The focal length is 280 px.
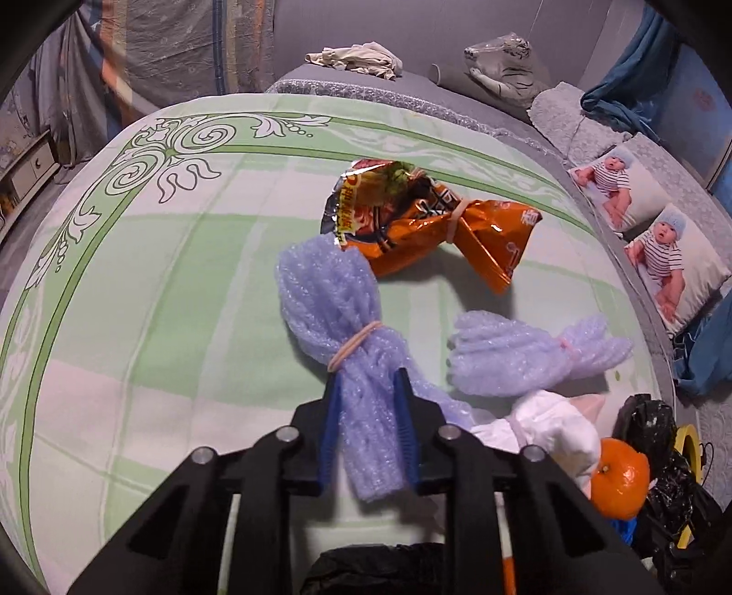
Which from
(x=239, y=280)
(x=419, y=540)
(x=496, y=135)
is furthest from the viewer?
(x=496, y=135)

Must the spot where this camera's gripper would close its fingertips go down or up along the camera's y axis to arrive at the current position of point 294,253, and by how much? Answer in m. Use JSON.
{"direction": "up", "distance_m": 0.062}

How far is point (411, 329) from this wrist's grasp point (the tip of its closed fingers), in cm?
4.3

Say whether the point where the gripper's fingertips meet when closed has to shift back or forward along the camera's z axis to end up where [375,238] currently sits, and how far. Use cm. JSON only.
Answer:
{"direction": "forward", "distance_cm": 2.7}

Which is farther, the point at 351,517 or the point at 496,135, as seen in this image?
the point at 496,135

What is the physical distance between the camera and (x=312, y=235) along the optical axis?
0.175 meters

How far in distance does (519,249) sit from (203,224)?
19.7 centimetres

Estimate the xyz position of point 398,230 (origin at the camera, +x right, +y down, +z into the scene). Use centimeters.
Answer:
(1.8, -4.6, 15.6)

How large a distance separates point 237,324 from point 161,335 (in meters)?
0.045

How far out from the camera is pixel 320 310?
0.121 m

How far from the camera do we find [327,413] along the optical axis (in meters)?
0.086

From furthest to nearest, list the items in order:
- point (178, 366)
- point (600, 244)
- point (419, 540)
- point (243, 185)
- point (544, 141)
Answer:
point (544, 141), point (600, 244), point (243, 185), point (178, 366), point (419, 540)

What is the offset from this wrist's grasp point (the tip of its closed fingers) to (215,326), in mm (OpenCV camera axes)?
(-79, -27, 1)

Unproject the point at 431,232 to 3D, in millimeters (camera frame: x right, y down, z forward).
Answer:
(37, -45, 154)

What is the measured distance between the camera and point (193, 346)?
12.3 cm

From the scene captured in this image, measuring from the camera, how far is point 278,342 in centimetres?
13.6

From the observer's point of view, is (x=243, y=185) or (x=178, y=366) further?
(x=243, y=185)

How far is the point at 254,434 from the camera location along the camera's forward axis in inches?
4.32

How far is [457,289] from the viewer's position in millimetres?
177

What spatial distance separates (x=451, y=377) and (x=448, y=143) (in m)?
0.301

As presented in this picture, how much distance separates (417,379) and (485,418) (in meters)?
0.049

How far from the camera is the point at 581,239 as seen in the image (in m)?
0.258

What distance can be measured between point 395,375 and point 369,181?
10.9 cm

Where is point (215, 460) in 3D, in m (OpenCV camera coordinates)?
(-0.041, 0.041, 0.061)

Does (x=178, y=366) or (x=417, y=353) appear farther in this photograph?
(x=417, y=353)

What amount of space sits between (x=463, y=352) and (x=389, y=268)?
0.063m

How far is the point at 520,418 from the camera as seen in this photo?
110 mm
